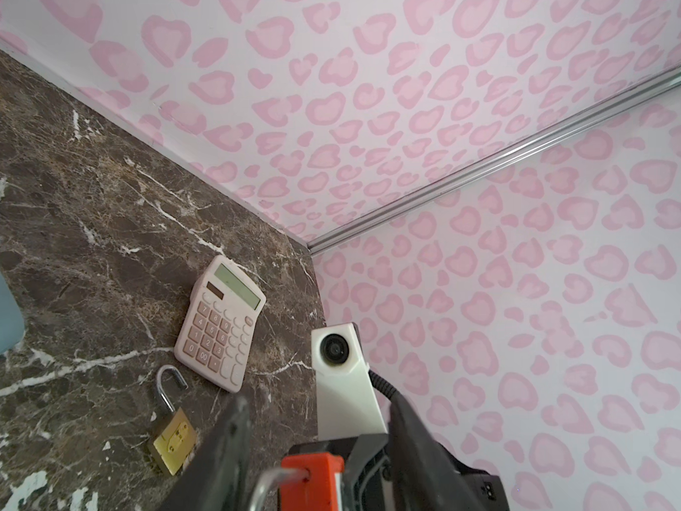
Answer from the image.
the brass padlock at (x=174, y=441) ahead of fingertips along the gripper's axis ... 15.5 cm
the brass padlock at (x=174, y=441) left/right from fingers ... 14.2 cm left
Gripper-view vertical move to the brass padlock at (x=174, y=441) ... Down
